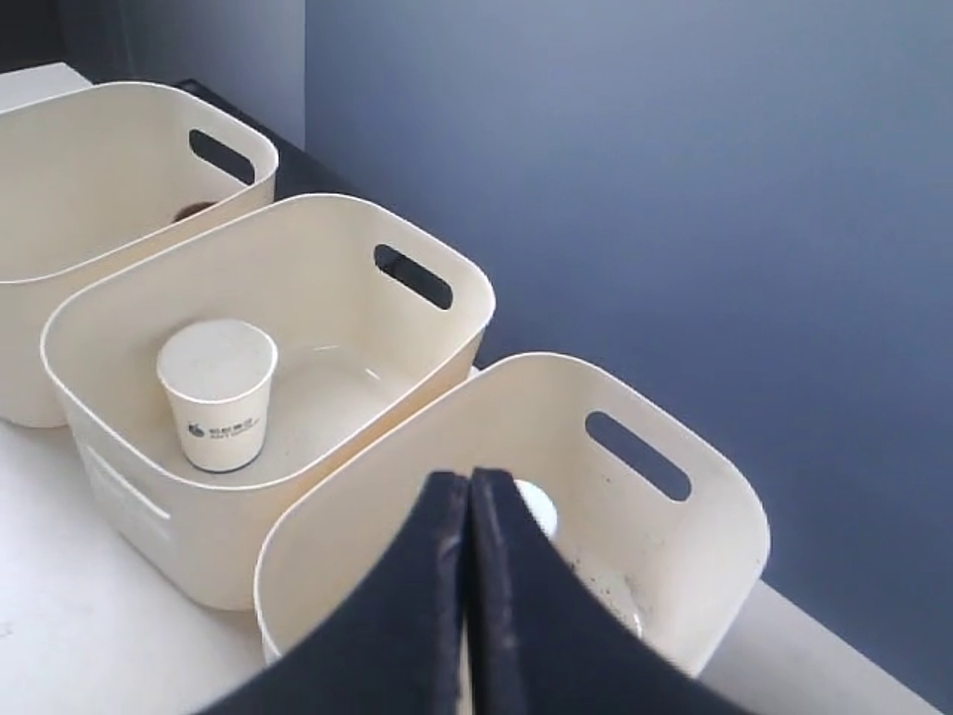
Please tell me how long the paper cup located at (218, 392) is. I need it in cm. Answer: Around 10.3 centimeters.
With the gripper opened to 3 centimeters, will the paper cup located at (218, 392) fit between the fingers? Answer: No.
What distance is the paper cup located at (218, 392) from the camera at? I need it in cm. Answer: Around 47.6 centimeters.
